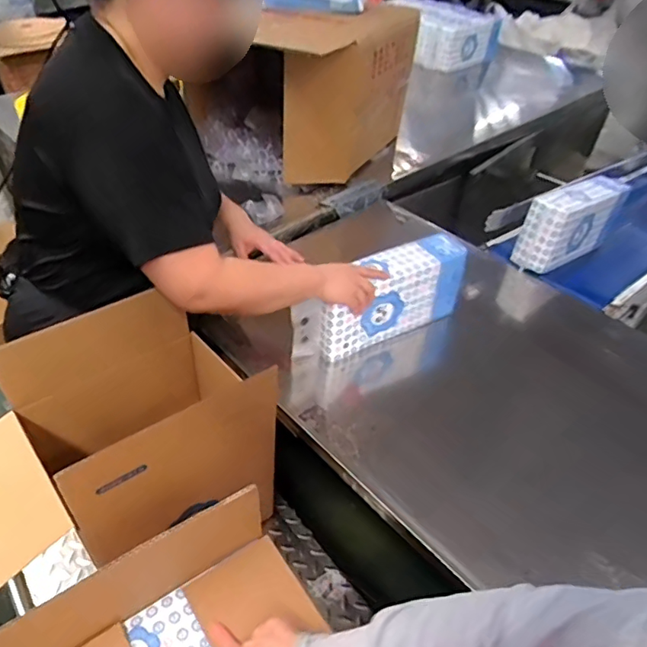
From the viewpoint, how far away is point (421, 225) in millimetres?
1416

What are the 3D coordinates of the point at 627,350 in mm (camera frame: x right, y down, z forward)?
(719, 66, 1278)

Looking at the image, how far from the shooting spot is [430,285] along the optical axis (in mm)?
1082

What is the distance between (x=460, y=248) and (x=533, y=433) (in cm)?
67.3

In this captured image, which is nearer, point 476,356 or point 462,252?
point 462,252

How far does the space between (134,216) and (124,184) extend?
1.63 inches

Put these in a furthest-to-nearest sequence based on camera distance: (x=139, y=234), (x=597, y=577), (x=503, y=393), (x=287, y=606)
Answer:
(x=503, y=393) → (x=597, y=577) → (x=139, y=234) → (x=287, y=606)

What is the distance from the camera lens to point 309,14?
142.6cm

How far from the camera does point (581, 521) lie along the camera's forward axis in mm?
856

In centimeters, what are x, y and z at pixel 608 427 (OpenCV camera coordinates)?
(75.3, 27.8, 141.1)

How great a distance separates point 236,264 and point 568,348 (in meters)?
0.98

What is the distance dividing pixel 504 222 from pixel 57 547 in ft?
4.08

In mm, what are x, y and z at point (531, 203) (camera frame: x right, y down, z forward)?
(503, -290, 1317)

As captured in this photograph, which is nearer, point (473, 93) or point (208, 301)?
point (208, 301)

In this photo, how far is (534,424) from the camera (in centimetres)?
146.4

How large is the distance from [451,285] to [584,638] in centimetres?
83.4

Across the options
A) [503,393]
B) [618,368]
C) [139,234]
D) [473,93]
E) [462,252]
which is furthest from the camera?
[473,93]

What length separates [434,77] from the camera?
2433 millimetres

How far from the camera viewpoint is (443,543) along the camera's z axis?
779 mm

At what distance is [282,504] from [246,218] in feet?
1.99

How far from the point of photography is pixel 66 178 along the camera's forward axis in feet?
2.27

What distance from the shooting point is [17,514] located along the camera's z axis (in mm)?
696

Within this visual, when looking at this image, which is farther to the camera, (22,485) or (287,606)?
(22,485)
